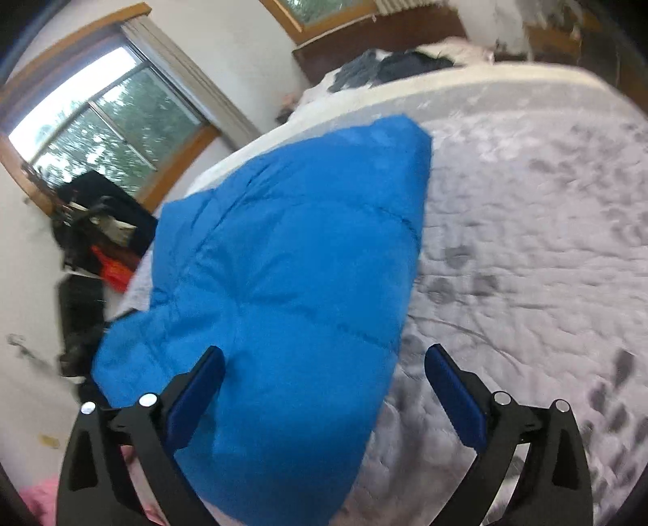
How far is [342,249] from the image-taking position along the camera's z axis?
4.66 inches

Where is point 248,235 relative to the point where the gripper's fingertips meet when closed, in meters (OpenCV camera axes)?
(-0.045, -0.060, 0.010)

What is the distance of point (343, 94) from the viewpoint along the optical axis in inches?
62.34

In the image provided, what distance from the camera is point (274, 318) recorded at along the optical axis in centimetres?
11.2

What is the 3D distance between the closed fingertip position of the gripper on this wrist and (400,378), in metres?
0.066

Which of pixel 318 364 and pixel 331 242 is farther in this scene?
pixel 331 242

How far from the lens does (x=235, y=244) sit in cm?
13.9

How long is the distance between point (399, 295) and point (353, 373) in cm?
4.3

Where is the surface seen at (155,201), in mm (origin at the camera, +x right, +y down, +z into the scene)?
(-1216, -540, 1428)

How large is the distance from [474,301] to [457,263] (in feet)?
0.112

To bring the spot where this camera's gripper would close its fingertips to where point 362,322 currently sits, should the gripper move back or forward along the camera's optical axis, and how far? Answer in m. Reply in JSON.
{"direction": "back", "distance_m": 0.024}

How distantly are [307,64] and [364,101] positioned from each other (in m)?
2.441

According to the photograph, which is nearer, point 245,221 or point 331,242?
point 331,242

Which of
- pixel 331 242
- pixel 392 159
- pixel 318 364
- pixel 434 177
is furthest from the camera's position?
pixel 434 177

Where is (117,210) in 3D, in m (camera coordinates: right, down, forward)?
(-1.133, -0.363, 0.976)

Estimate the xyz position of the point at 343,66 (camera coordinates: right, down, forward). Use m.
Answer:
(0.173, -1.914, 1.670)

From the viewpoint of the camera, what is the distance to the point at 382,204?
0.127 m

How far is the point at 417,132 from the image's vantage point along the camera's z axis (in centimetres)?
16.2

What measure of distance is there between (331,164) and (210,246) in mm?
93

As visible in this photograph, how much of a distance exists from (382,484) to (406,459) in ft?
0.078

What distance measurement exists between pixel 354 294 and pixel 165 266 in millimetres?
150

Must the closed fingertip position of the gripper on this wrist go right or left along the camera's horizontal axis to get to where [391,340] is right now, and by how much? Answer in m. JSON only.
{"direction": "right", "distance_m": 0.029}

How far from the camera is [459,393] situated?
7.3cm

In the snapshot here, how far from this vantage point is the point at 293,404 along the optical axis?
0.304 ft

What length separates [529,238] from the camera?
0.478 feet

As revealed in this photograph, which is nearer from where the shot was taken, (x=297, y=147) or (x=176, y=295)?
(x=176, y=295)

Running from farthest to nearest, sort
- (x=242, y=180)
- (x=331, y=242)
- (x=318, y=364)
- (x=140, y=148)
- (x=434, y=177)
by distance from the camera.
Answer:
(x=140, y=148) > (x=434, y=177) > (x=242, y=180) > (x=331, y=242) > (x=318, y=364)
